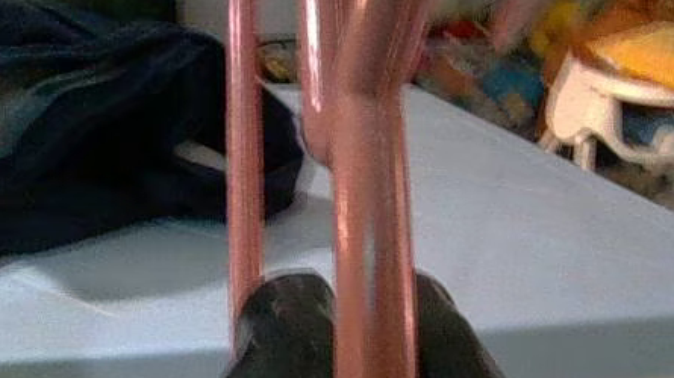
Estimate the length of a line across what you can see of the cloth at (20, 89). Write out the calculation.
Real span ~ 13.2 cm
Edges: (4, 3), (50, 246)
Span in the image = sqrt((50 - 4)**2 + (246 - 3)**2) = 247 px
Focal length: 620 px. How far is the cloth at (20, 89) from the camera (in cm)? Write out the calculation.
Distance from the camera = focal length * real span / span in the image = 620 * 13.2 / 247 = 33.1 cm
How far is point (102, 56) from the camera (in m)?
0.34
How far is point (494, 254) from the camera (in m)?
0.38
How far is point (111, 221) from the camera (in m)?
0.38
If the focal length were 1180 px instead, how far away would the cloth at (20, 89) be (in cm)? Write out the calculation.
Distance from the camera = focal length * real span / span in the image = 1180 * 13.2 / 247 = 63.1 cm
